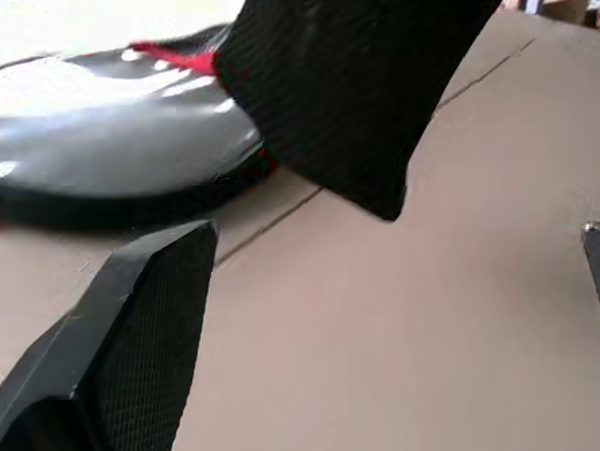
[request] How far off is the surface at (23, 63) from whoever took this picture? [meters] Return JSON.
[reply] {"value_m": 0.364}
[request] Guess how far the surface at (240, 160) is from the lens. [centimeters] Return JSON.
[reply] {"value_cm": 27.1}
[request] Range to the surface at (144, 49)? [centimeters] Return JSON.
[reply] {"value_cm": 37.6}
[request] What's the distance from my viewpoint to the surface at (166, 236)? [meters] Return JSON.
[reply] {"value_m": 0.092}
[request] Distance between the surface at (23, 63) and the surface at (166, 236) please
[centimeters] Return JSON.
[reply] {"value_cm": 33.3}
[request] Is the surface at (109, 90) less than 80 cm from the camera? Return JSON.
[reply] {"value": true}
